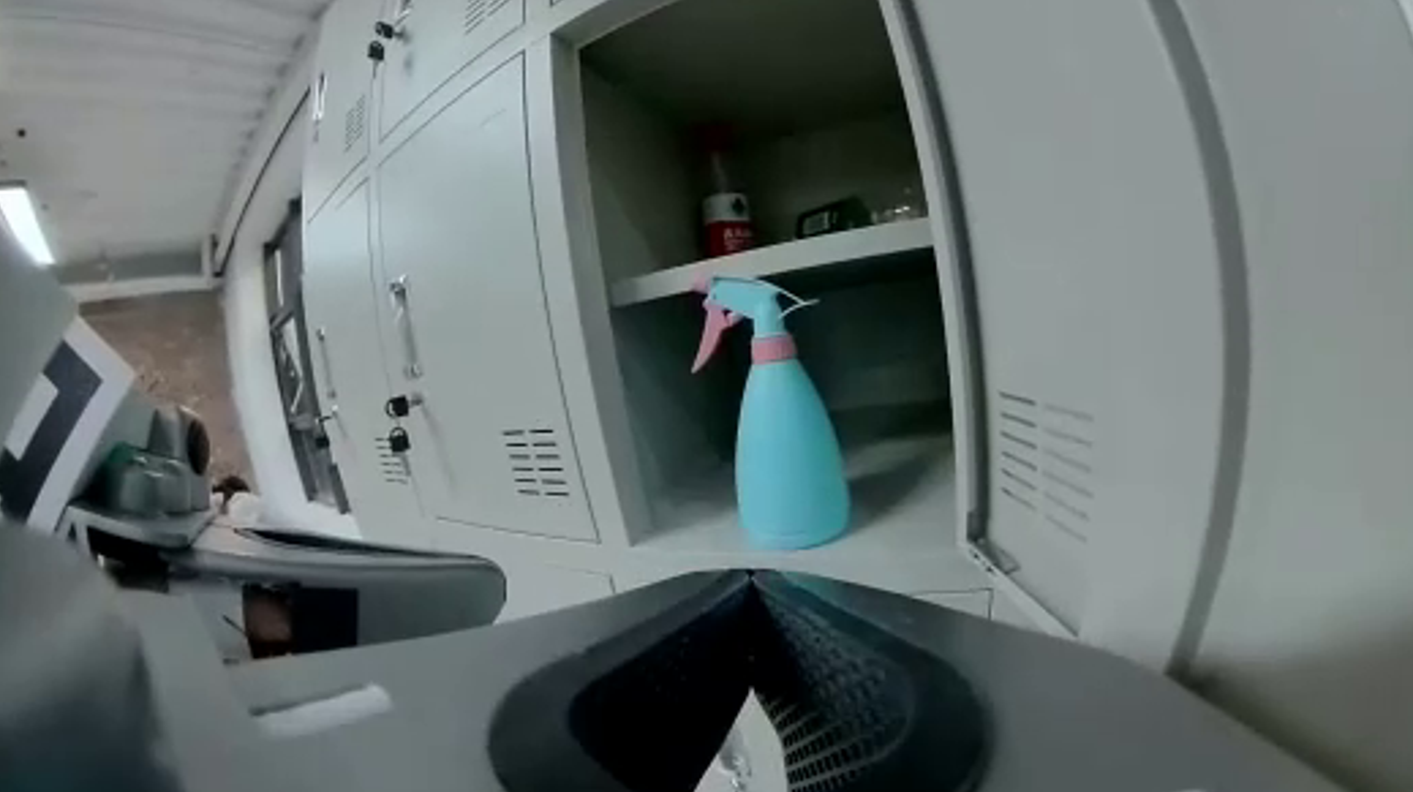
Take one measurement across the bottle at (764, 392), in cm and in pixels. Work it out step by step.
True size ≈ 19.1 cm
Edge pixels: (738, 279), (800, 547)
Apparent size = √((800 − 738)² + (547 − 279)²) = 275 px
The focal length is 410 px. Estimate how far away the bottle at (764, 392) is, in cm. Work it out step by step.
Depth = focal length × true size ÷ apparent size = 410 × 19.1 ÷ 275 = 28.5 cm
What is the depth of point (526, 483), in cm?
32.5
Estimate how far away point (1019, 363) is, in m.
0.177
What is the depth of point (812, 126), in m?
0.574
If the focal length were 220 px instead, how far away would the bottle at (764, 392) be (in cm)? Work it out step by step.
Depth = focal length × true size ÷ apparent size = 220 × 19.1 ÷ 275 = 15.3 cm
